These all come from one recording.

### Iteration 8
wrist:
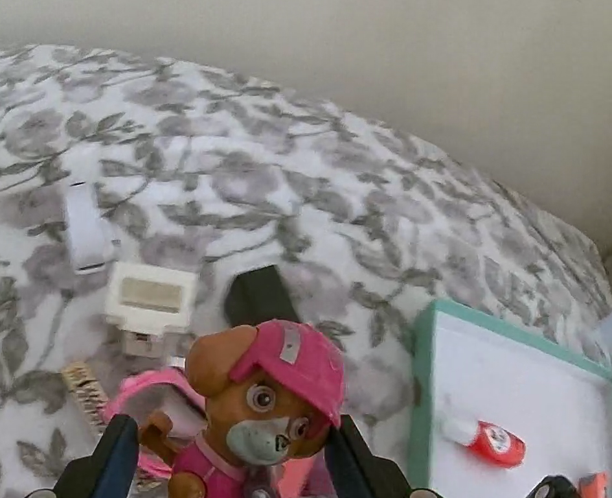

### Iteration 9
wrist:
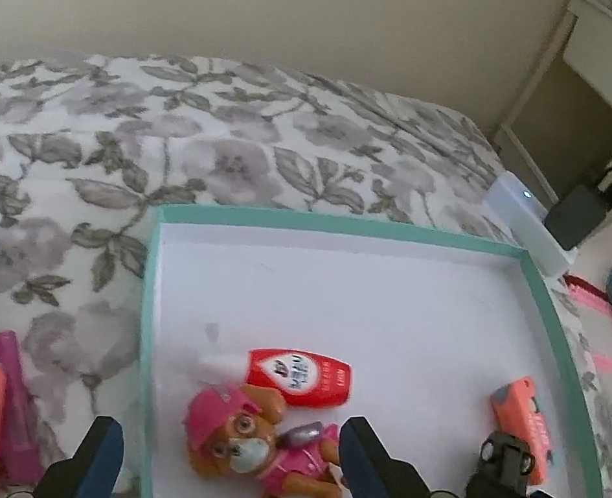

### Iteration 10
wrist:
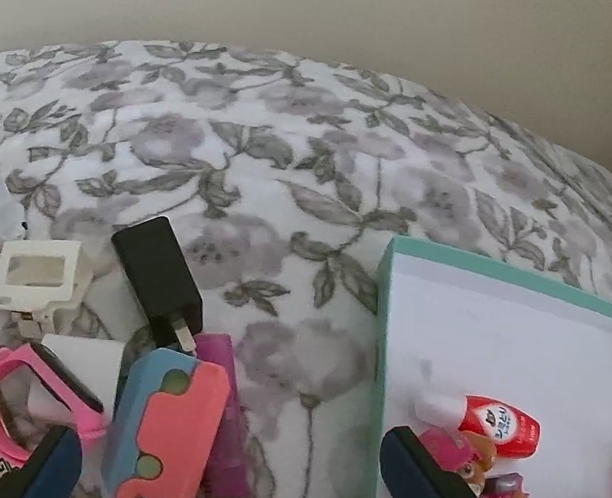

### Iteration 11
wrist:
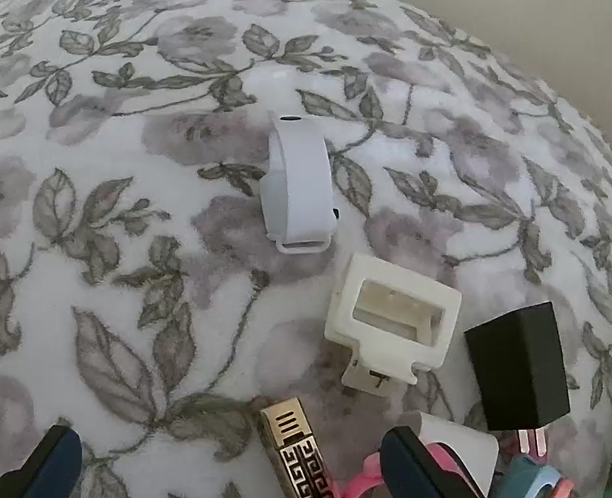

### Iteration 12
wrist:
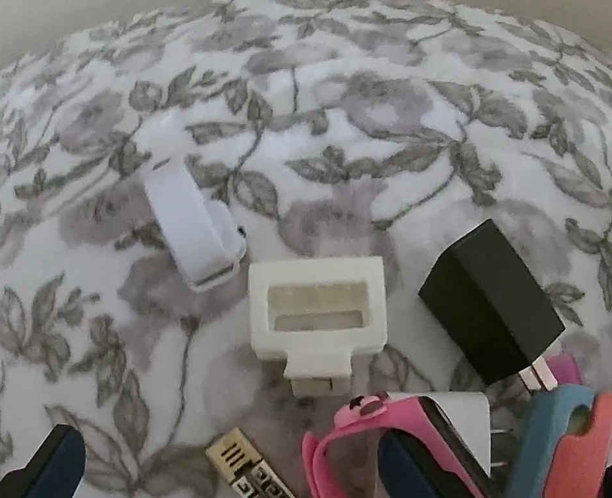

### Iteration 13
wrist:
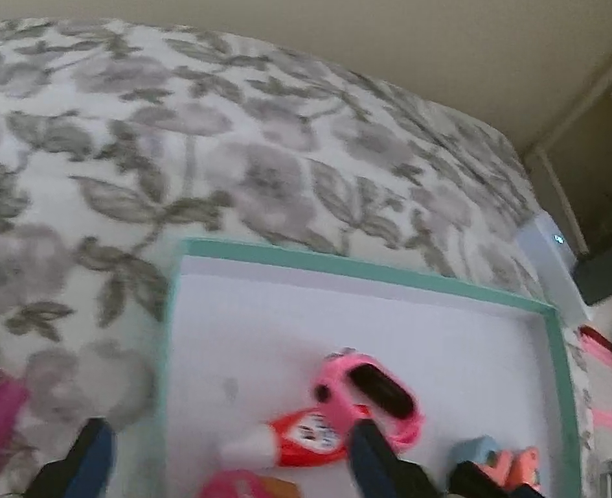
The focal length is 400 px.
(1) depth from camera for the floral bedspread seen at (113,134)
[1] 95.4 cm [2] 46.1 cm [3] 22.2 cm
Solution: [3]
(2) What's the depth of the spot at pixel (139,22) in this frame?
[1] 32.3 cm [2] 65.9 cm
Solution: [1]
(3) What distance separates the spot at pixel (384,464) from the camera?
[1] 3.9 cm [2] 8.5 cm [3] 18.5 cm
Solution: [2]
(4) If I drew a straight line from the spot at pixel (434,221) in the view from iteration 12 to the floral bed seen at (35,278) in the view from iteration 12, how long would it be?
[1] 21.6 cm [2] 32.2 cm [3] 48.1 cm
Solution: [1]
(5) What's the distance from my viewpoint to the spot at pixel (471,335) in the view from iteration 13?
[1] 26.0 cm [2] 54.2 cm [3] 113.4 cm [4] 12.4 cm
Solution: [1]
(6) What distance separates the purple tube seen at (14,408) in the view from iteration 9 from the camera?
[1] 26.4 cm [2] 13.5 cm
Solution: [2]
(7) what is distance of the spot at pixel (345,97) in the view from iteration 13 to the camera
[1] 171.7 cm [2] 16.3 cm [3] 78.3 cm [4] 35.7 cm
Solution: [4]
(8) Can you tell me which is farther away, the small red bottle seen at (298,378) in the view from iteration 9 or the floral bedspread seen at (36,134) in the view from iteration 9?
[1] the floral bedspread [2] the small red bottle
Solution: [1]
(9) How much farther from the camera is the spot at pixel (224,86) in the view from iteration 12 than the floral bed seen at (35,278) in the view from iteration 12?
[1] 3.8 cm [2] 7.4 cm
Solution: [2]
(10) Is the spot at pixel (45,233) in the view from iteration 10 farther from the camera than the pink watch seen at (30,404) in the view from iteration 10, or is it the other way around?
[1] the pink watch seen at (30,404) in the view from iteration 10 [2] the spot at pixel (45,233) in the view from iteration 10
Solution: [2]
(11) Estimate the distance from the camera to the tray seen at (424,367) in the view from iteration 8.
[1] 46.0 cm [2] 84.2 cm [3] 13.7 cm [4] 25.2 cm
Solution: [4]
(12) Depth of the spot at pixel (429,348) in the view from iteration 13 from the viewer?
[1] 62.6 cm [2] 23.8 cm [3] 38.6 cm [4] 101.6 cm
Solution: [2]
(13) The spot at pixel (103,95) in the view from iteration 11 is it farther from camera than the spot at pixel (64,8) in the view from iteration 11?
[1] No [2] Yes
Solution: [1]
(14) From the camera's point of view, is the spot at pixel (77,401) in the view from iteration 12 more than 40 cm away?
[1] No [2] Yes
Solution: [1]
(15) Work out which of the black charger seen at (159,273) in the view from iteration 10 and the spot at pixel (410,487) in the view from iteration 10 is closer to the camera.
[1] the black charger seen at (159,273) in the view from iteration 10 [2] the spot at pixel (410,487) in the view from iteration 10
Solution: [2]
